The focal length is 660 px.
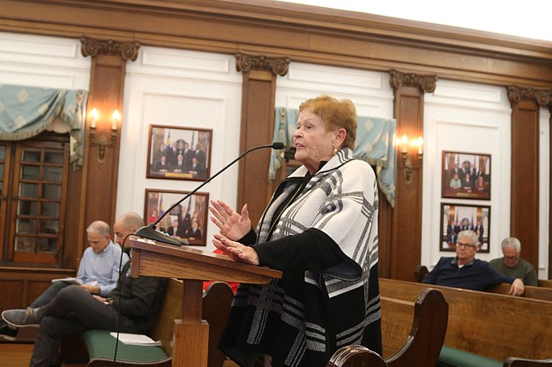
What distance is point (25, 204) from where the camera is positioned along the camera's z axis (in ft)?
26.0

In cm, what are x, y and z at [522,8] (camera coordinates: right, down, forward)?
(362, -258, 955)

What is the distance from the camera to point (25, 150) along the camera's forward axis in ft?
26.0

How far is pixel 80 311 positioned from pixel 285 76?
474 centimetres

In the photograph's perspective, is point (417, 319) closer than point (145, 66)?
Yes

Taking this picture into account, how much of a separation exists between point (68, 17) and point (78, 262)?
297cm

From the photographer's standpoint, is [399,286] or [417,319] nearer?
[417,319]

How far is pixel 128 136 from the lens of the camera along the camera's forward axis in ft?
26.8

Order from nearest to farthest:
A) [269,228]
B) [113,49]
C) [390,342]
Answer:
[269,228] < [390,342] < [113,49]

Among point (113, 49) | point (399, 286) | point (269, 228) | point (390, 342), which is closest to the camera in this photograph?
point (269, 228)

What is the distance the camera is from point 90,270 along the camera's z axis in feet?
19.7

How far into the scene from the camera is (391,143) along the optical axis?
8.78m

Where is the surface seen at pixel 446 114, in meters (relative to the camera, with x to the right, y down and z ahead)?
(2.41, -0.97, 9.22)

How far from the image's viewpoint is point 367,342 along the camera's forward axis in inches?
91.8

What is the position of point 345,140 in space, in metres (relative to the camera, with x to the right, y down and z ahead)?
(0.26, -0.16, 2.47)

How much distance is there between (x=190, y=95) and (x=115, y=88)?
0.92 metres

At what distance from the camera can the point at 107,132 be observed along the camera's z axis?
8026 mm

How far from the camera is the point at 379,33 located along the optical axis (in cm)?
880

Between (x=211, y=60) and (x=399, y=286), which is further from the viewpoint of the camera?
(x=211, y=60)

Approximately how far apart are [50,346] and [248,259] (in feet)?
10.5

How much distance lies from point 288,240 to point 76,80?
6.60 metres

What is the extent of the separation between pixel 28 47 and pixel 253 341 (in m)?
6.76

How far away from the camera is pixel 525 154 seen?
30.7ft
